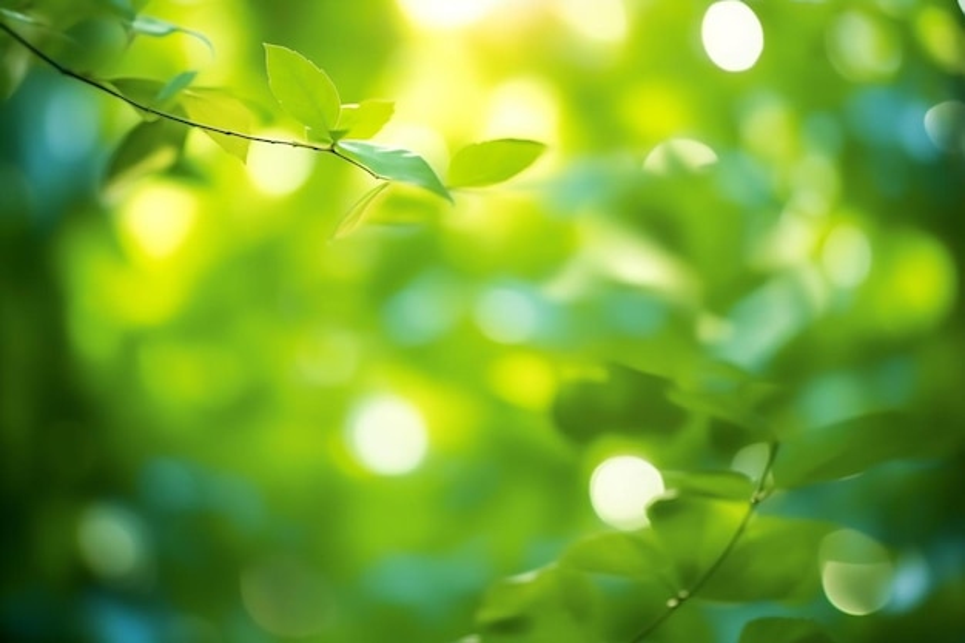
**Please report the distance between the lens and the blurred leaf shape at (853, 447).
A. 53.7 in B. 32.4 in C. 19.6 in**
C

